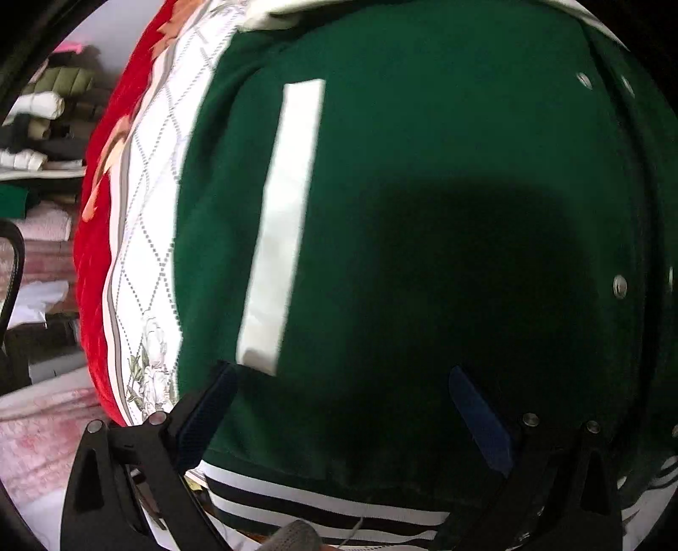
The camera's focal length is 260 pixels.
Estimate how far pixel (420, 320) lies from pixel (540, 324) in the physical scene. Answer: 6.3 centimeters
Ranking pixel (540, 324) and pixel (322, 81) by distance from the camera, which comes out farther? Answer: Pixel (322, 81)
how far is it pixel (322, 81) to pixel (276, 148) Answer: 5.2 centimeters
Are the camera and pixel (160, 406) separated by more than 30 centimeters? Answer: No
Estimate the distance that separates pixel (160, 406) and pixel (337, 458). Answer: 19.9 centimeters
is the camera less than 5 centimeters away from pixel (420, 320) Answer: No
